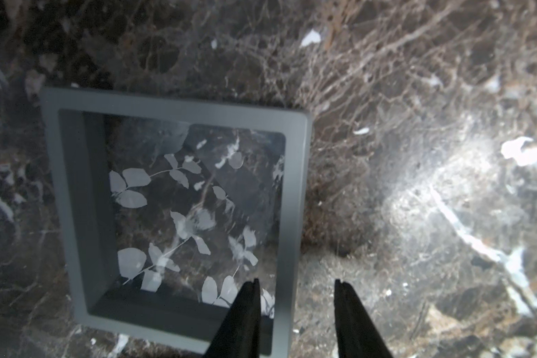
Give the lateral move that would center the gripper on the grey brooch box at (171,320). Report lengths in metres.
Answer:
0.066 metres left.
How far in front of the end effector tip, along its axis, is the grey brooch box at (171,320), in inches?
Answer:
0.4 inches or so.
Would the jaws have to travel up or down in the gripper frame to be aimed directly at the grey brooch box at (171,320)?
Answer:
You'd move down.
